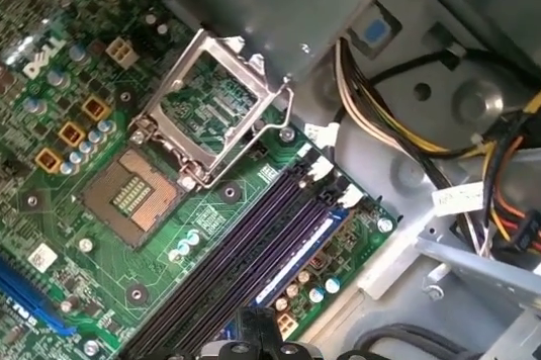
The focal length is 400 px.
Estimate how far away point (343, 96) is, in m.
0.205
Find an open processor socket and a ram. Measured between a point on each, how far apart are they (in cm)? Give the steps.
Open processor socket: at (130, 193), depth ≈ 21.3 cm
Ram: at (307, 247), depth ≈ 19.0 cm
Gap across the image ≈ 9.3 cm
Depth gap = 21.3 - 19.0 = 2.3 cm
Total distance = sqrt(gap across the image^2 + depth gap^2) = sqrt(9.3^2 + 2.3^2) = 9.6 cm
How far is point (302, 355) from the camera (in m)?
0.112
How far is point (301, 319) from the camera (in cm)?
21.8
